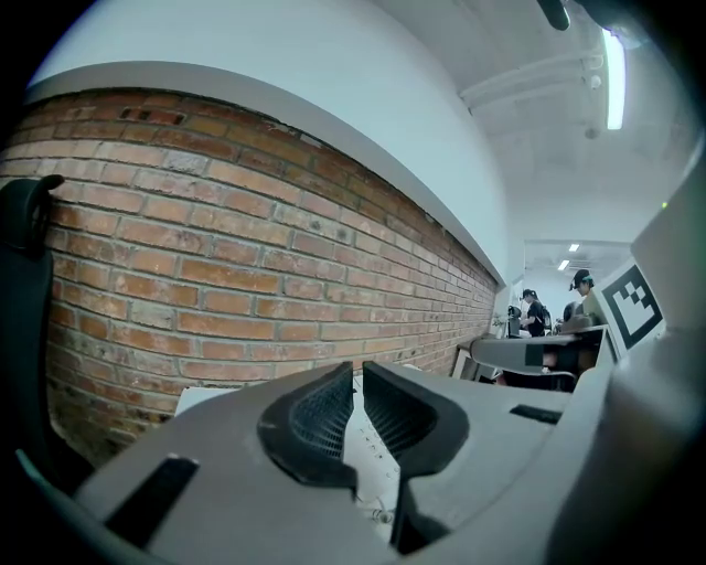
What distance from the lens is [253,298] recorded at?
36.2 cm

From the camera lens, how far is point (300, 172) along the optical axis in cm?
39.6

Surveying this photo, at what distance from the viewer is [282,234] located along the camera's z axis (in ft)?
1.28

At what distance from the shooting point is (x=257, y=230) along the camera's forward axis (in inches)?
13.96

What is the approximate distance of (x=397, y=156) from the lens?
403 millimetres

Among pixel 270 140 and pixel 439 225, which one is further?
pixel 439 225

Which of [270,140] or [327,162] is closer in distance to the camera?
[270,140]

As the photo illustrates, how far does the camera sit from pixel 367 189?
1.732ft

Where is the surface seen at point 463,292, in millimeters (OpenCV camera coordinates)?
(809, 83, 1102)

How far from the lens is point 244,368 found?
352mm

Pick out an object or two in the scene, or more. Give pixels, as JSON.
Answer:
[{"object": "white telephone", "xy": [373, 465]}]

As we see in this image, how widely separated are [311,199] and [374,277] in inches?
12.67

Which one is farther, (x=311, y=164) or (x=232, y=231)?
(x=311, y=164)

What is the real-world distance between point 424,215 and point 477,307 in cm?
119.0

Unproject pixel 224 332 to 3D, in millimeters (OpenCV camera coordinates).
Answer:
(-304, 120, 325)

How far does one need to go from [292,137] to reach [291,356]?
2.029 ft

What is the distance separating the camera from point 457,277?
1.00 meters

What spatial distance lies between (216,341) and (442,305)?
102.5cm
